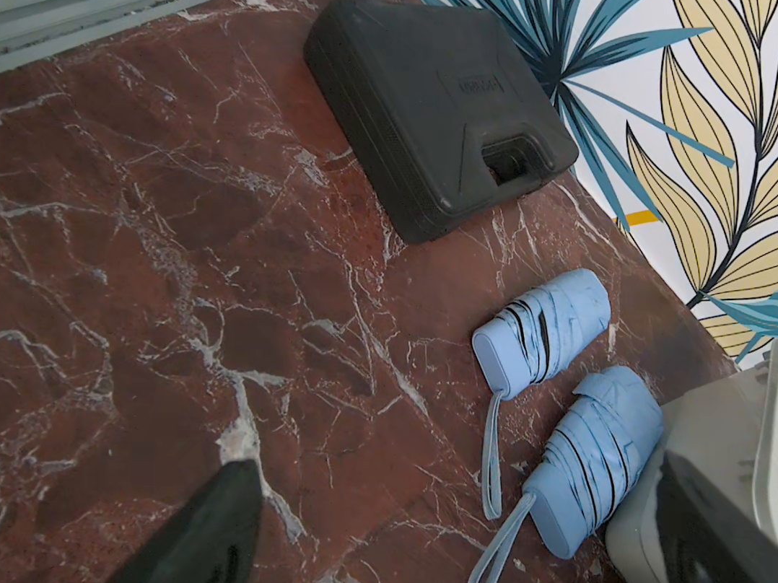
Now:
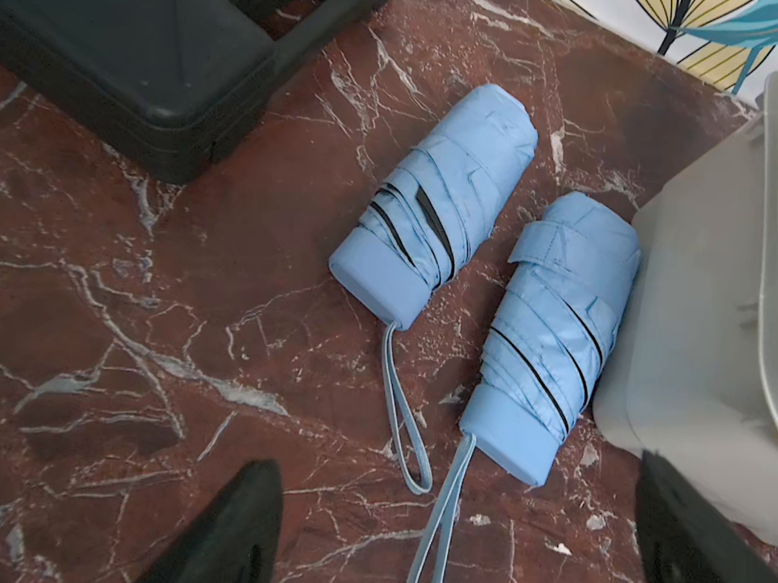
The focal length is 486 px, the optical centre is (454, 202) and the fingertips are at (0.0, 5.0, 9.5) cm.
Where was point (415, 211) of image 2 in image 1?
[536, 325]
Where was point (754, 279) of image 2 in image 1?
[753, 446]
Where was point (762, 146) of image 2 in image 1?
[765, 377]
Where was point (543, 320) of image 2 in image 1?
[595, 438]
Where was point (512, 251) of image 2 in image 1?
[575, 387]
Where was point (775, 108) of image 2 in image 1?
[777, 358]
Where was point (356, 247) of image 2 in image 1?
[497, 329]
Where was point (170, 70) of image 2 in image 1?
[455, 183]
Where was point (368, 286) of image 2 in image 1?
[498, 357]
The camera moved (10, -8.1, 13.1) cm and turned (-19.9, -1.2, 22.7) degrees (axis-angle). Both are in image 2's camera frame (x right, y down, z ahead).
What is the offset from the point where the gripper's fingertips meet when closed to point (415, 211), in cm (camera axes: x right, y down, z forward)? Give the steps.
Match in image 1: (536, 325)
Lens distortion: small
Without the rotation = (536, 325) rotated by (19.9, 1.2, -22.7) degrees = (553, 115)
Shift in x = 553 − 415 = 138 px
Pixels from centre = 553 − 454 = 99 px
Depth = (focal length × move right − pixels from centre × move ahead) / shift = (486 × 10 − 99 × 13.1) / 138 = (4860 − 1296.9) / 138 = 3563.1 / 138 = 25.8 cm
Right of the camera = (x − centre x) × depth / focal length = (415 − 454) × 25.8 / 486 = -2.1 cm
Down from the camera = (y − centre y) × depth / focal length = (211 − 202) × 25.8 / 486 = 0.5 cm
Offset = (right, down, depth) − fingertips = (-2.1, 0.5, 25.8) − (0.0, 5.0, 9.5) = (-2.1, -4.5, 16.3) cm
Between the fingers? no
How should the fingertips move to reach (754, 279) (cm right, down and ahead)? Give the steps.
Match in image 1: (753, 446)
Lens distortion: small, but non-square pixels can throw off triangulation
Depth ≈ 21.7 cm
Right of the camera ≈ 13.4 cm
Down from the camera ≈ 3.2 cm
Offset = (right, down, depth) − fingertips = (13.4, 3.2, 21.7) − (0.0, 5.0, 9.5) = (13.4, -1.8, 12.2) cm
Between the fingers? no
